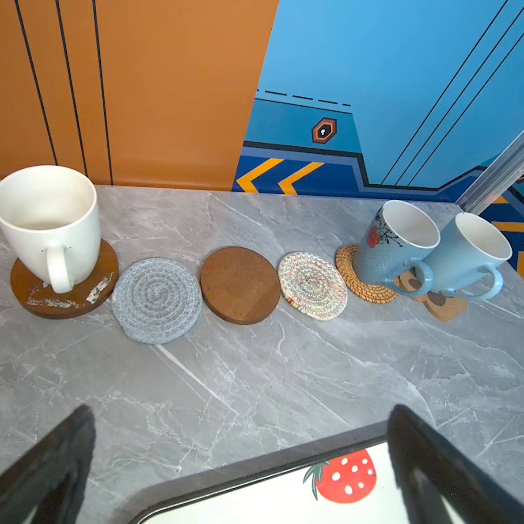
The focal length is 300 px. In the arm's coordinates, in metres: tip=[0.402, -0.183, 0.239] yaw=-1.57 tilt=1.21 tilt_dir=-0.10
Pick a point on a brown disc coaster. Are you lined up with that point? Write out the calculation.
Brown disc coaster: at (239, 279)
Going straight down, the gripper lands at: (174, 496)
Offset right in the picture ≈ 0.055 m
Offset up in the picture ≈ 0.214 m
Picture right, in the arm's axes = (cos(yaw), sin(yaw)) = (cos(-1.57), sin(-1.57)) = (0.001, -1.000)
Picture up, in the arm's axes = (-sin(yaw), cos(yaw)) = (1.000, 0.001)
Move = offset right × picture right + offset up × picture up = 0.055 × (0.001, -1.000) + 0.214 × (1.000, 0.001) = (0.214, -0.055) m
Goal = tip + move = (0.402, -0.183) + (0.214, -0.055) = (0.616, -0.238) m
Distance to move = √(0.214² + (-0.055)²) = 0.221 m
Lined up (within 0.02 m)? 0.221 ≥ 0.02, so no
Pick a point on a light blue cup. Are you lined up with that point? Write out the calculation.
Light blue cup: at (410, 222)
Going straight down, the gripper lands at: (174, 496)
Offset right in the picture ≈ 0.286 m
Offset up in the picture ≈ 0.289 m
Picture right, in the arm's axes = (cos(yaw), sin(yaw)) = (cos(-1.57), sin(-1.57)) = (0.001, -1.000)
Picture up, in the arm's axes = (-sin(yaw), cos(yaw)) = (1.000, 0.001)
Move = offset right × picture right + offset up × picture up = 0.286 × (0.001, -1.000) + 0.289 × (1.000, 0.001) = (0.289, -0.286) m
Goal = tip + move = (0.402, -0.183) + (0.289, -0.286) = (0.691, -0.469) m
Distance to move = √(0.289² + (-0.286)²) = 0.407 m
Lined up (within 0.02 m)? 0.407 ≥ 0.02, so no
